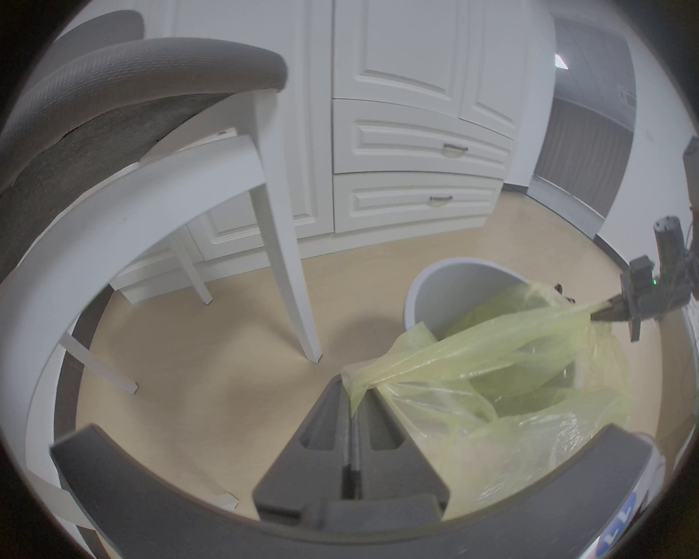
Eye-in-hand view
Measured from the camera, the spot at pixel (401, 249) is 66.0 centimeters away.
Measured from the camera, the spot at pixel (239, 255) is 51.4 centimeters away.
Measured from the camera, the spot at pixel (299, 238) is 55.2 centimeters away.
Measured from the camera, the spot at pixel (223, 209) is 40.3 centimeters away.
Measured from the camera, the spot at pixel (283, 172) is 13.8 centimeters away.
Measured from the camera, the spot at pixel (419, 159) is 48.1 centimeters away.
